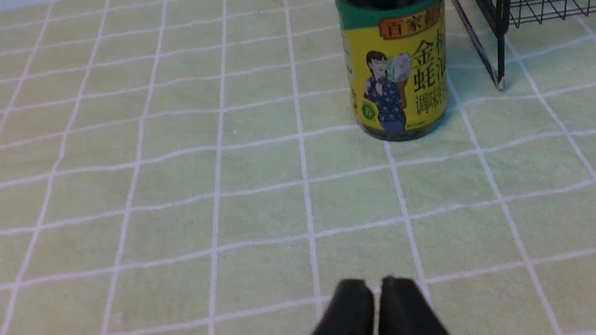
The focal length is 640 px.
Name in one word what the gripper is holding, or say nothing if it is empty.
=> Nothing
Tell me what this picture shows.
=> A yellow and green container with Chinese characters and a picture of a woman stands on a pale checked surface, near part of a black wire rack.
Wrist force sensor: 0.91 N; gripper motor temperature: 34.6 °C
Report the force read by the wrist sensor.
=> 0.91 N
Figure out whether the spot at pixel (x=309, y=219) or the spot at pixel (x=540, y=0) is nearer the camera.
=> The spot at pixel (x=309, y=219).
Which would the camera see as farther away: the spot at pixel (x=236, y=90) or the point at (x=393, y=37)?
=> The spot at pixel (x=236, y=90).
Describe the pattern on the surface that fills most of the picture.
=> It has a grid of pale lines dividing it into light greenish squares.
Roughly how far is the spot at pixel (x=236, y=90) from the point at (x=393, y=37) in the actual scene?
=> 143 mm.
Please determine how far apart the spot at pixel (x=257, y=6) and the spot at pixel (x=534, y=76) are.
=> 227 mm.
